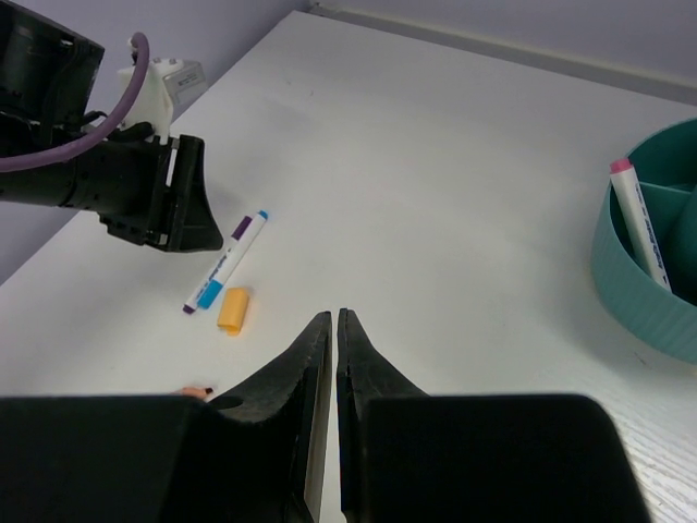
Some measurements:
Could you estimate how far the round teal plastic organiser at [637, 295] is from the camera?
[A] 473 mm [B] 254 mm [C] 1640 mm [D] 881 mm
[B] 254 mm
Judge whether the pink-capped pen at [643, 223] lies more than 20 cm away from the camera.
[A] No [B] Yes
[B] Yes
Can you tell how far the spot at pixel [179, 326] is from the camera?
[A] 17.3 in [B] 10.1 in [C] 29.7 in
[A] 17.3 in
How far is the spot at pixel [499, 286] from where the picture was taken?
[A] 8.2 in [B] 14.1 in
[B] 14.1 in
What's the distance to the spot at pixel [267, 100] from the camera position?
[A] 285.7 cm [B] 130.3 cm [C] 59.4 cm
[C] 59.4 cm
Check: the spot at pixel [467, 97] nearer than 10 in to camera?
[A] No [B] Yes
[A] No
